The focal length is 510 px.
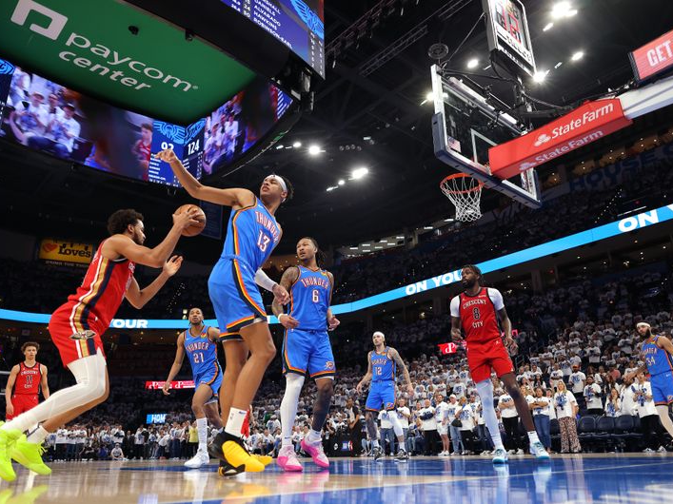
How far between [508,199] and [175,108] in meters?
22.1

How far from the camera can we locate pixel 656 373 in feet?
22.6

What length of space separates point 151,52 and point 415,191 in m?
20.9

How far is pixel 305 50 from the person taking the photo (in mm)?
5780

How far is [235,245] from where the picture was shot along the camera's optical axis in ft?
11.9

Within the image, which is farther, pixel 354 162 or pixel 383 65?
pixel 354 162

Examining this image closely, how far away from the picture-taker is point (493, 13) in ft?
24.2

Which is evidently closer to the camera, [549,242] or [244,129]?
[244,129]

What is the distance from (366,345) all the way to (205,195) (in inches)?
934

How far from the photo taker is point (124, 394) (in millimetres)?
28569

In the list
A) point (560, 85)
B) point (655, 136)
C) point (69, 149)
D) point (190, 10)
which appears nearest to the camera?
point (190, 10)

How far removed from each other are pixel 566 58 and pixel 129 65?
47.7 ft

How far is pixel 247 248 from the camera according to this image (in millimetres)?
3650

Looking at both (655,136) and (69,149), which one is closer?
(69,149)

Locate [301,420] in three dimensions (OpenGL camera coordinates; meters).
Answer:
(-1.15, -5.50, -16.60)

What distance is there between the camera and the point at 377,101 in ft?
57.3

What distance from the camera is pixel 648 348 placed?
6.95 meters

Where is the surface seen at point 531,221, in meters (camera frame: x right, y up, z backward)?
(8.94, 1.42, -23.27)

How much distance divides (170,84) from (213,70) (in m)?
0.63

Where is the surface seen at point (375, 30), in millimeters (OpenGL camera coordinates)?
(1054, 5983, -13765)

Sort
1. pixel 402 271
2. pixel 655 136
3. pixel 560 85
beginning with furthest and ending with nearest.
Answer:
pixel 402 271 → pixel 655 136 → pixel 560 85

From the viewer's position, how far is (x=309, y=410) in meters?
19.6

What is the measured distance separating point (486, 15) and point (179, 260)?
19.5 ft
